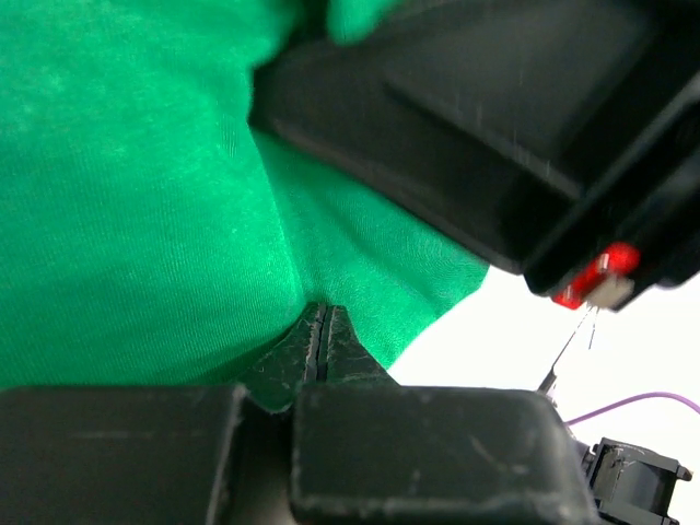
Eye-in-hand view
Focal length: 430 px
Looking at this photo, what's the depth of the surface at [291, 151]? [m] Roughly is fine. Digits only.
0.12
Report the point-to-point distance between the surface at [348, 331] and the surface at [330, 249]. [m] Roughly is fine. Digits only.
0.04
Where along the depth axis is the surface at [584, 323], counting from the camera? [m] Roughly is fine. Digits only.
0.59
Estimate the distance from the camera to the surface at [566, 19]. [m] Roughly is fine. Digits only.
0.08
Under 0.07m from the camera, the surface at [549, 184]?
No.
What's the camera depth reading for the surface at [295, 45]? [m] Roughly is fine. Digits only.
0.10
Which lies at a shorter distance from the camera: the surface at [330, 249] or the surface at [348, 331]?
surface at [348, 331]
